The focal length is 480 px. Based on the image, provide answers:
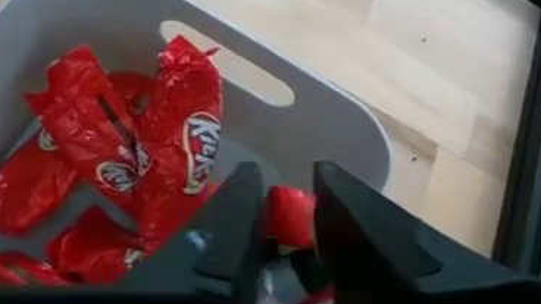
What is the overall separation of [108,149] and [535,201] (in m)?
0.23

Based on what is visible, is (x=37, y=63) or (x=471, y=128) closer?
(x=37, y=63)

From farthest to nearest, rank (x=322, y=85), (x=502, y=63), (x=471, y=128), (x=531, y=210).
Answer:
1. (x=502, y=63)
2. (x=471, y=128)
3. (x=531, y=210)
4. (x=322, y=85)

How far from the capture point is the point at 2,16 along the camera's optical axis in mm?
141

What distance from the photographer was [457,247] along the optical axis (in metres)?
0.07

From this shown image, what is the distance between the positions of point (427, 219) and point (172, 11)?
177 mm

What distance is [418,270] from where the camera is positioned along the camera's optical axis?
0.07m

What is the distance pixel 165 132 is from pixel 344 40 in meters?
0.14

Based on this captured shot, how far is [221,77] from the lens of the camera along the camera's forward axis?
7.17 inches

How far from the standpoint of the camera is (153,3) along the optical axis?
0.545 ft

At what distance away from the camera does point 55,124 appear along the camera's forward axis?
6.73 inches

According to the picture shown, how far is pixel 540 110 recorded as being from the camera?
0.962 ft

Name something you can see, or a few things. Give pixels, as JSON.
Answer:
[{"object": "red candy", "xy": [290, 218]}]

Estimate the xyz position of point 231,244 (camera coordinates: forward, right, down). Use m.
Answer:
(0.070, -0.006, 0.013)

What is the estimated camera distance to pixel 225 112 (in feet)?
0.69

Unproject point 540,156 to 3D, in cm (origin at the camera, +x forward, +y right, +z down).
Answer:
(27.8, 15.3, 0.2)

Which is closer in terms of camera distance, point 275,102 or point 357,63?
point 275,102

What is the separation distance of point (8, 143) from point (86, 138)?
0.05 metres
